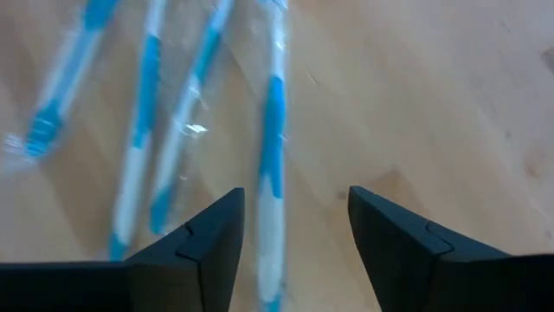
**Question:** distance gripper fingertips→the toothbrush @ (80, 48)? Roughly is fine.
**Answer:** approx. 15 centimetres

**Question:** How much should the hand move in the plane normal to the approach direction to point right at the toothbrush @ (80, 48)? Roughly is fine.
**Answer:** left by 12 centimetres / up by 6 centimetres

